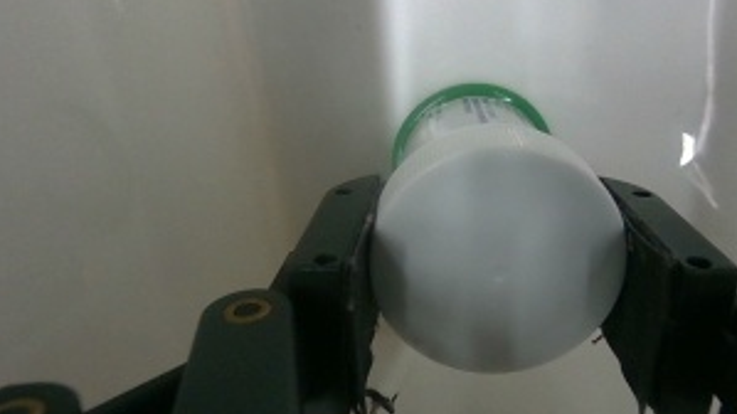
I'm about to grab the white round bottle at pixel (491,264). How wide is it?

3.9cm

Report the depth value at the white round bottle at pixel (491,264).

8.2cm

